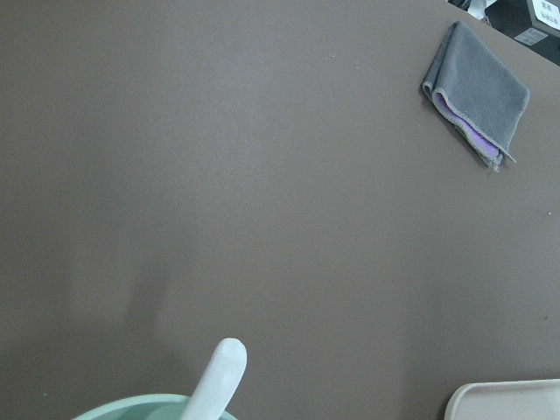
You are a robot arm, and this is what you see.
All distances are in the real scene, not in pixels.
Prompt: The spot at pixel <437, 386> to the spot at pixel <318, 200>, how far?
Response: About 180 mm apart.

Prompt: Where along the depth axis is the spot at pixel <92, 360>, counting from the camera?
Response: About 218 mm.

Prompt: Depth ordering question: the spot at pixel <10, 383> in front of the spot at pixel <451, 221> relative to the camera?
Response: yes

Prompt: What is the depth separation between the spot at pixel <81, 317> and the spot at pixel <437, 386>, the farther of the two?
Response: That's about 109 mm.

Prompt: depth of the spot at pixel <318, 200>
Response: Roughly 313 mm.

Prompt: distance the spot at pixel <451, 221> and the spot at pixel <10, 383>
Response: Somewhere around 353 mm.

